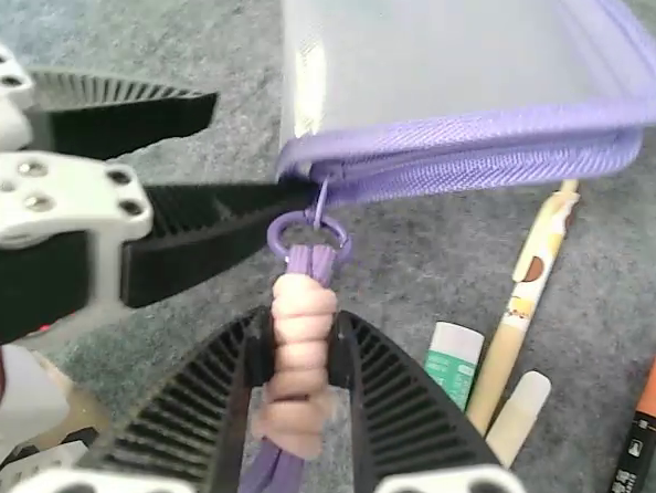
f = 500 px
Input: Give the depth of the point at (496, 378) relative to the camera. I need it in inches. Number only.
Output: 8.2
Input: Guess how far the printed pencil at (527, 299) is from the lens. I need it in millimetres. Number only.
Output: 215
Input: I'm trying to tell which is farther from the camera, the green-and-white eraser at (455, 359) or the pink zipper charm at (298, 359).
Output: green-and-white eraser
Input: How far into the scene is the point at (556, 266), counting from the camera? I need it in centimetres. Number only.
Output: 22.6
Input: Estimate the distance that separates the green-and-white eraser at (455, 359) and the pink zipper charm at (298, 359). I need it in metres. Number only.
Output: 0.103
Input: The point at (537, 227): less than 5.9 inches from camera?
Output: no
